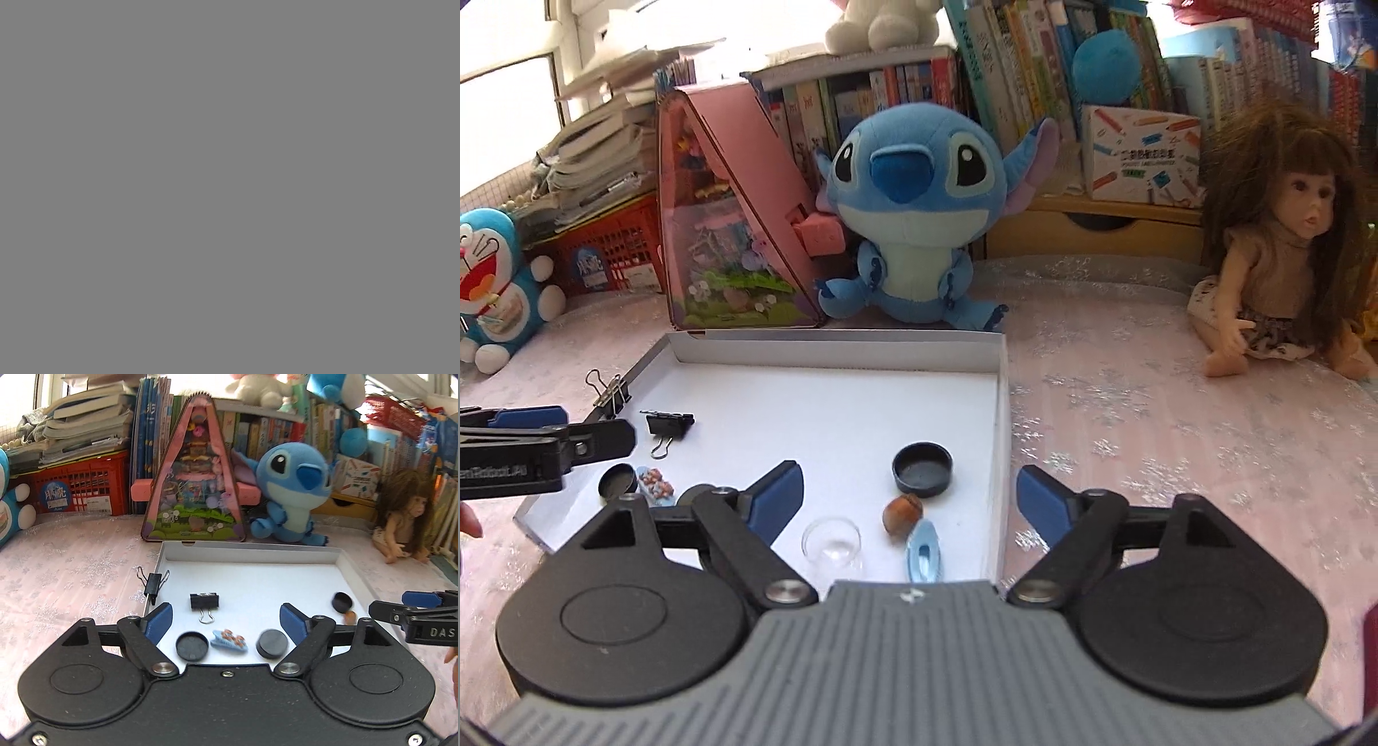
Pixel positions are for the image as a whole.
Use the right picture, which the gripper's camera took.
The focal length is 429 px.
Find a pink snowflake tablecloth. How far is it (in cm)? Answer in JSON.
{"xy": [1177, 436], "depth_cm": 24.2}
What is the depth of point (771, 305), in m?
0.390
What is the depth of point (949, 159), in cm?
28.4
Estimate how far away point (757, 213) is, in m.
0.327
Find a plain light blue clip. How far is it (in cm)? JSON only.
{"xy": [923, 551], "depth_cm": 19.6}
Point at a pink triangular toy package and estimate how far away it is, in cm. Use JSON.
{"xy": [730, 229], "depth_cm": 35.9}
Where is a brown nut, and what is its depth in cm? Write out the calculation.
Position in the image: (902, 514)
Edge pixels: (886, 534), (916, 497)
Size in pixels = √((916 − 886)² + (534 − 497)²) = 48 px
Physical size ≈ 2.4 cm
Depth = focal length × physical size ÷ size in pixels = 429 × 2.4 ÷ 48 = 21.4 cm
